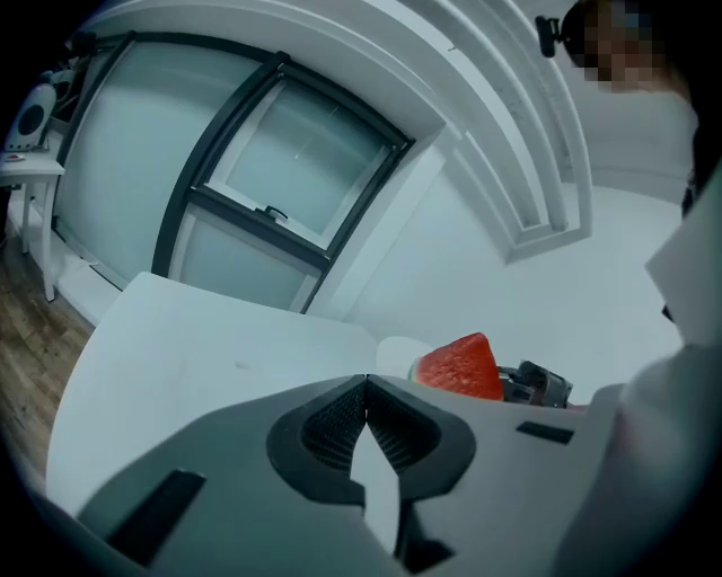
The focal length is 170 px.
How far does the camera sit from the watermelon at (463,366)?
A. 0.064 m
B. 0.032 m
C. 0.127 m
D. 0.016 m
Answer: C
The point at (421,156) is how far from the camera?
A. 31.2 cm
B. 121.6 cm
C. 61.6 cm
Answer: C
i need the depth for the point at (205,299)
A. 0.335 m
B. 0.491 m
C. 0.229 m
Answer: A
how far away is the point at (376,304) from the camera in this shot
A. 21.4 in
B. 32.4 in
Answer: B
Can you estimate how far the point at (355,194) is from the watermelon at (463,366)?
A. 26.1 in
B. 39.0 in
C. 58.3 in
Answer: B
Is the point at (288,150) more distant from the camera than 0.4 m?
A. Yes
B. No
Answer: A
